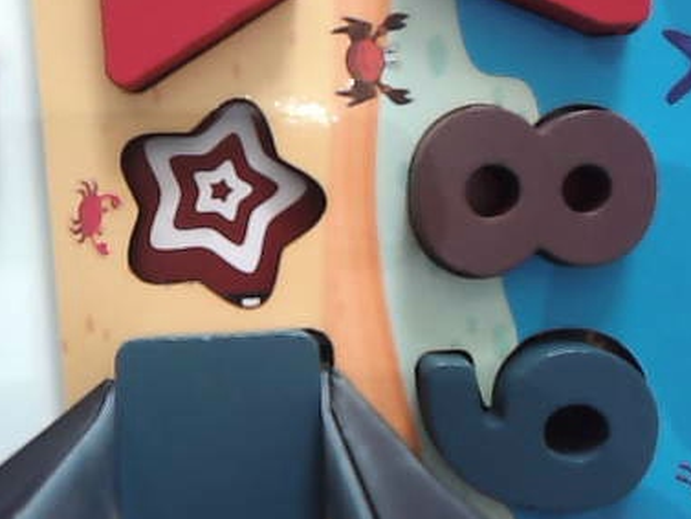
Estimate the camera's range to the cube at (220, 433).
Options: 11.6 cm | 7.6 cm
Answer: 11.6 cm
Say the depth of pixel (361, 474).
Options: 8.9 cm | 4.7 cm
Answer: 8.9 cm
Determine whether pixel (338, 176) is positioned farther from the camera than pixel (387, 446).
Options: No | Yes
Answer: Yes
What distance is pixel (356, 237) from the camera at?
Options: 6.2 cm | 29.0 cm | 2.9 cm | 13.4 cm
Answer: 13.4 cm
